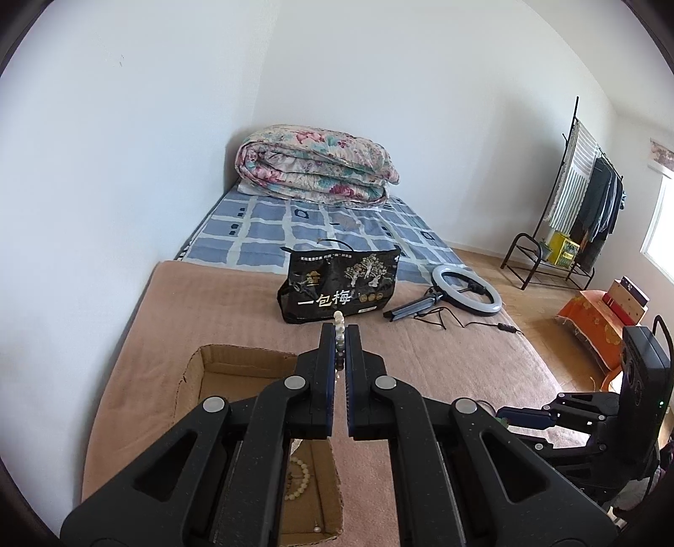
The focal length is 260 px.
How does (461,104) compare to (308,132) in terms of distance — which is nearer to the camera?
(308,132)

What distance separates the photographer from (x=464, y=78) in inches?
50.90

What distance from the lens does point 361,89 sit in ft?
4.29

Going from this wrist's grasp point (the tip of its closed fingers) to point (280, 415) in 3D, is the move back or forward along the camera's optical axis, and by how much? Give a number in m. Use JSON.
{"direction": "back", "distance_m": 0.068}

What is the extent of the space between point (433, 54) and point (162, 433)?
6.776 feet

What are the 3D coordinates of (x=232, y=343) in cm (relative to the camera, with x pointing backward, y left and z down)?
(-40.3, 18.0, 13.3)

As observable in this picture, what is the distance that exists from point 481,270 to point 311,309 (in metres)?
1.74

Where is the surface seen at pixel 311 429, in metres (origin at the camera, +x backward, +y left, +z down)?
(-0.065, 0.008, 0.048)

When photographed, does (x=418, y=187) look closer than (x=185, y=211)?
No

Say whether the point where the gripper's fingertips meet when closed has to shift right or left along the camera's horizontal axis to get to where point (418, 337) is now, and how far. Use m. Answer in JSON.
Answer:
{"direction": "right", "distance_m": 0.173}

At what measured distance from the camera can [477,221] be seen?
1.91m

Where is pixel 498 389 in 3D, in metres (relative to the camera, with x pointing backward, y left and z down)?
(-0.422, -0.337, 0.261)

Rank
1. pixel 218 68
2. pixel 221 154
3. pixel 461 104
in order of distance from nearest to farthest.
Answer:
pixel 218 68 → pixel 221 154 → pixel 461 104

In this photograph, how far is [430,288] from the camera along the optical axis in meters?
0.69

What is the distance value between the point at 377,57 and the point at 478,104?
0.80 m

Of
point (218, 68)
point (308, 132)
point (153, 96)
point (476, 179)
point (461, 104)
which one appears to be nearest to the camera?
point (153, 96)

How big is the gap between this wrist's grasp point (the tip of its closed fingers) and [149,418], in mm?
327

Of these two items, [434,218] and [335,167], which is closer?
[335,167]

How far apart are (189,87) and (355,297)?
62.8 cm

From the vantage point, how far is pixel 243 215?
891 mm

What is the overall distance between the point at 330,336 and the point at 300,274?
0.34 metres

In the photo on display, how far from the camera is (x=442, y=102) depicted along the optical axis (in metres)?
1.39

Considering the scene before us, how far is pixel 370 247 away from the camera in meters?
0.90

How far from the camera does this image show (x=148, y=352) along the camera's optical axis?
12.67 inches

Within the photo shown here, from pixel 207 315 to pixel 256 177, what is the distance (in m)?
0.75

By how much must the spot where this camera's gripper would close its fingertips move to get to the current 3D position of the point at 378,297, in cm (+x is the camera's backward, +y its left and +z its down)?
(-41.4, -8.6, 3.4)

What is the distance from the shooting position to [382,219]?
3.844 ft
